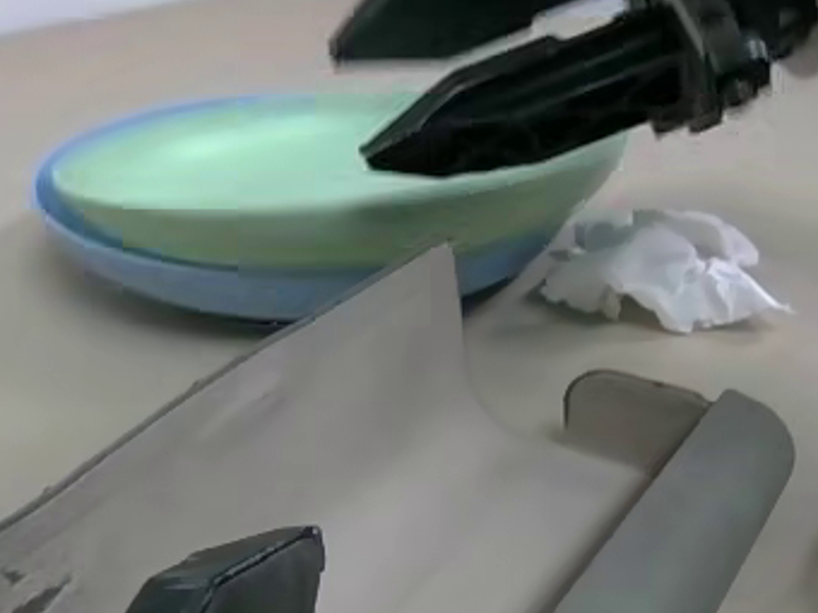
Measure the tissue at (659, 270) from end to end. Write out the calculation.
Real size ≈ 6.2 cm
Endpoints: (555, 266), (750, 275)
Size in the image = √((750 - 555)² + (275 - 266)²) = 195 px
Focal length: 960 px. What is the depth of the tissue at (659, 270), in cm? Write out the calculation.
Depth = focal length × real size / size in the image = 960 × 6.2 / 195 = 30.5 cm
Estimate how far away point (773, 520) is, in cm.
22.6
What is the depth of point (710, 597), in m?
0.170
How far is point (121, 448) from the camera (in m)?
0.145
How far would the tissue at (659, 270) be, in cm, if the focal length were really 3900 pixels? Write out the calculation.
Depth = focal length × real size / size in the image = 3900 × 6.2 / 195 = 124.0 cm
